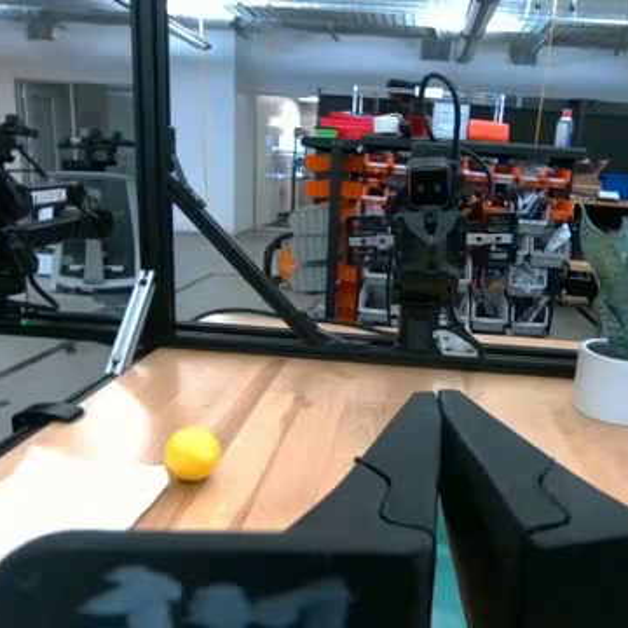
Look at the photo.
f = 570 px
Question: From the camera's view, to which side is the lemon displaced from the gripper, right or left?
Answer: left

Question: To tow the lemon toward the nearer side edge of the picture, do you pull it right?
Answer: no

